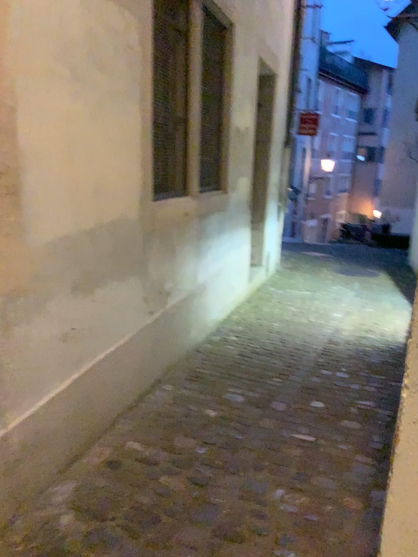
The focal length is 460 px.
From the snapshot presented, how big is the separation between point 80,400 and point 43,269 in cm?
64

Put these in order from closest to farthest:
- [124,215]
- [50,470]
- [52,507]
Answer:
1. [52,507]
2. [50,470]
3. [124,215]

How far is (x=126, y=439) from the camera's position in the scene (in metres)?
2.11

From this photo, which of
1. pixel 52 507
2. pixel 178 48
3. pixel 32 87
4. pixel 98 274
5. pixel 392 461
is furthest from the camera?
pixel 178 48

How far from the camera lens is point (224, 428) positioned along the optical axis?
228 centimetres

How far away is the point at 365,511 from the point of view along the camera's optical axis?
1722 millimetres

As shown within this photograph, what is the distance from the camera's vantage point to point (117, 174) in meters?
2.08

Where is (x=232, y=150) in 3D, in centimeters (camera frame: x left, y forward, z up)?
(-22, 412, 109)

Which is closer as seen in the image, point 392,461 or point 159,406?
point 392,461

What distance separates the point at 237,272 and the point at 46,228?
10.7ft

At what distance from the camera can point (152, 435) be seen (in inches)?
85.4

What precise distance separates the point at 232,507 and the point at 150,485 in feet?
1.09

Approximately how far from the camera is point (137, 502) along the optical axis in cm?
170

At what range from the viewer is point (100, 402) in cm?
211

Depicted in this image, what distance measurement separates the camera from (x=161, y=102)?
261 cm

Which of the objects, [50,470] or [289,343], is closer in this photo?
[50,470]

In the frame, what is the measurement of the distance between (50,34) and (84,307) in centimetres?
101

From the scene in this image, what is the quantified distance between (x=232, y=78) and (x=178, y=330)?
226cm

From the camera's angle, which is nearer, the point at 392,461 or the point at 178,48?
the point at 392,461

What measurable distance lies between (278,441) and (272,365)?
987mm

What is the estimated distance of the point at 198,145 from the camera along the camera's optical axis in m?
3.24

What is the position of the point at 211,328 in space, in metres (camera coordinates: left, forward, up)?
(-0.03, 3.88, -0.47)

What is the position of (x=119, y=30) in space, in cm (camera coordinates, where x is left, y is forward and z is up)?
(37, 195, 102)
